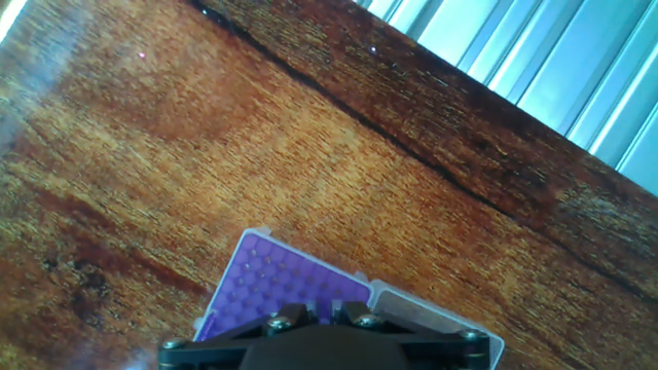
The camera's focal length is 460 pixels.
I want to know how far the surface at (459, 231) is from the surface at (256, 195). I need it in cm. Leave out the unit.
13.8
What's the distance from my viewpoint to the surface at (472, 88)? I need it in cm. Leave out the unit.
31.3
Is the surface at (69, 121) in excess of 70 cm from the lens?
No.
Any idea how far the surface at (69, 121) is from the surface at (229, 38)? I need it in cm. Leave out the unit.
12.2
How far apart are the surface at (429, 228) and the surface at (245, 154) in real space, point to point? I need it in cm. Leave out the unit.
13.3
What's the range from the camera to the surface at (459, 231)? I need it in cm. Leave out the unit.
31.0
Give the depth of the surface at (429, 228) relative to the camera. I need it in cm. Leave out the unit.
31.0
